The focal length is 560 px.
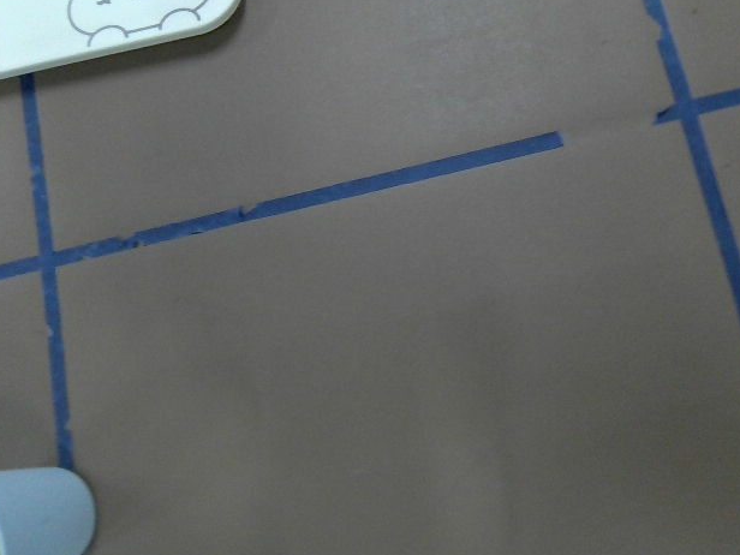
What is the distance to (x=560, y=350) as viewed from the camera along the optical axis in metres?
0.31

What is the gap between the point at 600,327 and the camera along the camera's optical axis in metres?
0.31

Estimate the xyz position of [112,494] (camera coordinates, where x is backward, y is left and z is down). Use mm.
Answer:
(-324, 150, 126)

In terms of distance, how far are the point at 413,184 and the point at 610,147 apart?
0.378ft

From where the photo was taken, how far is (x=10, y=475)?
28.4 cm

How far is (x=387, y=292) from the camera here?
1.060ft

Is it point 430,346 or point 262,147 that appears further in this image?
point 262,147

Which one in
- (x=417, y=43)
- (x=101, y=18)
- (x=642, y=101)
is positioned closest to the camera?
(x=642, y=101)

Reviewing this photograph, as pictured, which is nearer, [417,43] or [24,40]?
[417,43]

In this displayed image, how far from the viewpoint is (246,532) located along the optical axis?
31.3 cm

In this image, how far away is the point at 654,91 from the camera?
321 millimetres

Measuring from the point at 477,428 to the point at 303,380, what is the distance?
0.10m

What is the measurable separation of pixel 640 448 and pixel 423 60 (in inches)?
10.03

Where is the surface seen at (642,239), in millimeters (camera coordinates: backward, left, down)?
(-311, -153, -21)

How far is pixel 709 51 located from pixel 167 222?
13.33 inches

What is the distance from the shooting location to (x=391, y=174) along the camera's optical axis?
0.33 metres

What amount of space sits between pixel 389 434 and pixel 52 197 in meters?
0.26

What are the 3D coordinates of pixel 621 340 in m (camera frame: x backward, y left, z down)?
(-0.305, -0.138, 0.035)

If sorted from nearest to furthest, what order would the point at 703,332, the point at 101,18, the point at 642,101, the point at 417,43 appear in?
1. the point at 703,332
2. the point at 642,101
3. the point at 417,43
4. the point at 101,18

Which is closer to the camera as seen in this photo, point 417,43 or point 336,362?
point 336,362

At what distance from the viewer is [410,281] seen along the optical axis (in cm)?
32.2

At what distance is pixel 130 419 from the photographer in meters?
0.33

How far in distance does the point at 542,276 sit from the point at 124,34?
0.31m
